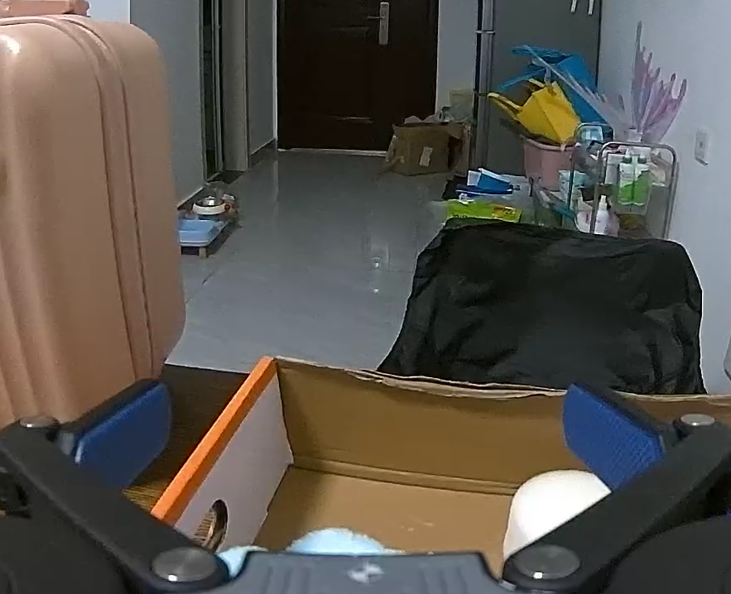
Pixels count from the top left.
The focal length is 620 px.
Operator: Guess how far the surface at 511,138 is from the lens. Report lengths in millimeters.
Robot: Maybe 2678 mm.
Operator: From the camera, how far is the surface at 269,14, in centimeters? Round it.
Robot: Maybe 409 cm.
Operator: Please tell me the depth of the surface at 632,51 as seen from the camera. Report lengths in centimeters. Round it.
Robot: Roughly 204 cm.
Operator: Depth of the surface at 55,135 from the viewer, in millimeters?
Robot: The surface at 55,135 sits about 233 mm away.
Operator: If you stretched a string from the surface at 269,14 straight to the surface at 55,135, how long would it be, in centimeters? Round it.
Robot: It's about 436 cm.
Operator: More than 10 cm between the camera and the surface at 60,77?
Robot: yes
